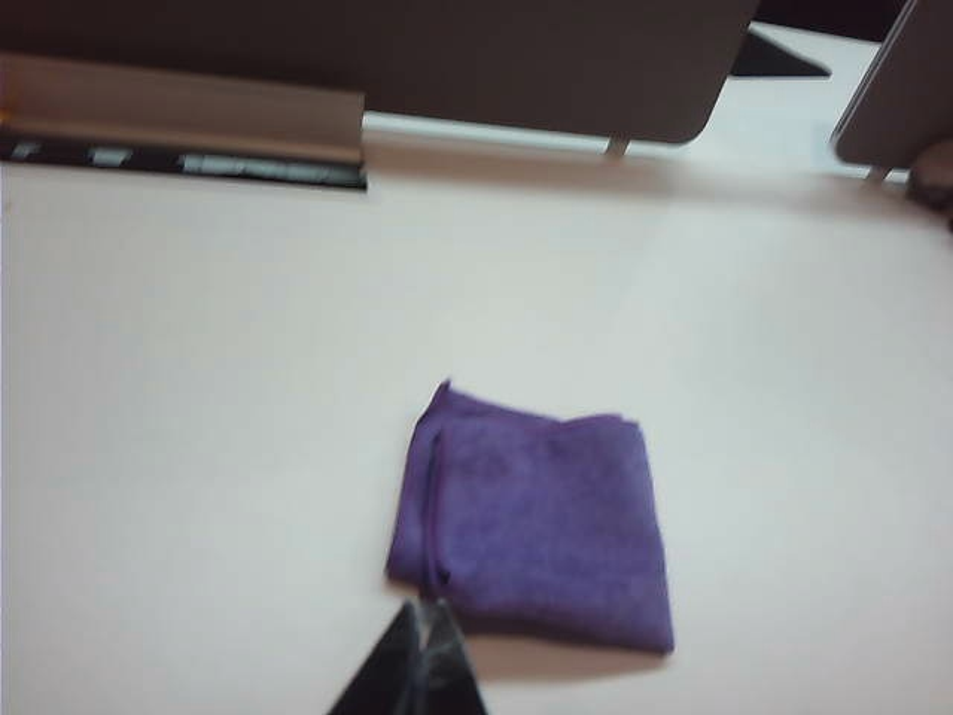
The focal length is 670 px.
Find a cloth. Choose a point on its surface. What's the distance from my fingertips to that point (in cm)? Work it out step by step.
Where the fingertips would meet: pixel (423, 630), depth ≈ 9.5 cm
Cloth: pixel (536, 514), depth ≈ 40.5 cm
Forward = object depth − fingertip depth = 40.5 − 9.5 = 31.0 cm
Right of the fingertips ≈ 3.8 cm
Down from the fingertips ≈ 5.5 cm
Distance = √(forward² + right² + down²) = √(31.0² + 3.8² + 5.5²) = 31.7 cm
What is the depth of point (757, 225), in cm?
77.5
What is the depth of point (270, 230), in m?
0.584
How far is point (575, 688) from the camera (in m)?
0.345
